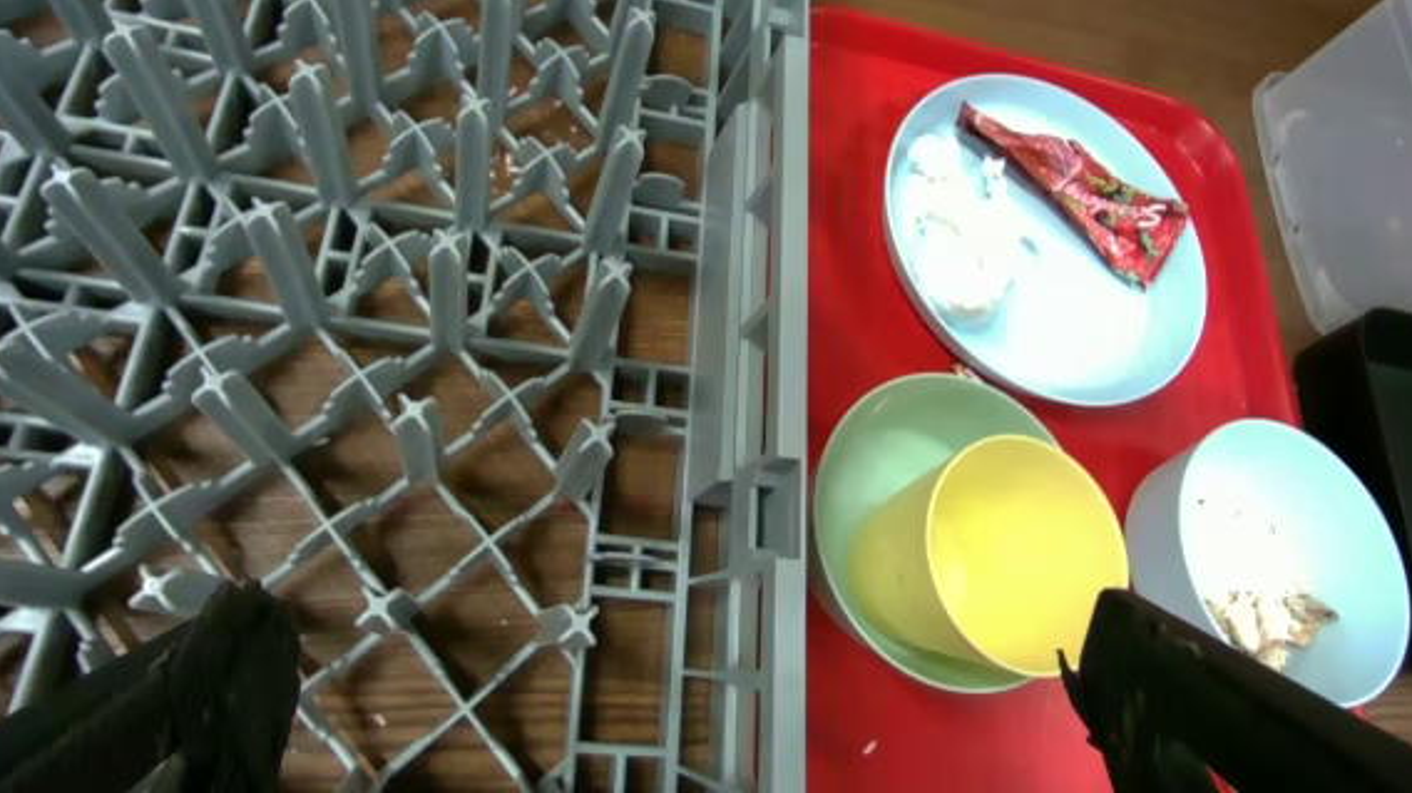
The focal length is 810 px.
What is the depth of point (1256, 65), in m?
0.532
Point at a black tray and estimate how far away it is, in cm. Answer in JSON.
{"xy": [1393, 371], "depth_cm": 45.9}
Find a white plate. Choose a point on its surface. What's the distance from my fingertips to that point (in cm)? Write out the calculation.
Where the fingertips would meet: at (682, 633), depth ~ 9.5 cm
White plate: at (1082, 341), depth ~ 40.5 cm
Forward = object depth - fingertip depth = 40.5 - 9.5 = 31.0 cm
Right of the fingertips ~ 19.9 cm
Down from the fingertips ~ -3.7 cm
Distance = sqrt(forward**2 + right**2 + down**2) = sqrt(31.0**2 + 19.9**2 + (-3.7)**2) = 37.0 cm
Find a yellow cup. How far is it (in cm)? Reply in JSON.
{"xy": [990, 553], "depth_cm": 31.5}
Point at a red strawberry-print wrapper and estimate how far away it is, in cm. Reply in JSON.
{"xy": [1127, 220], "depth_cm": 42.7}
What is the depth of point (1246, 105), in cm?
51.4
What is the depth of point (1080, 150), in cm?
42.9
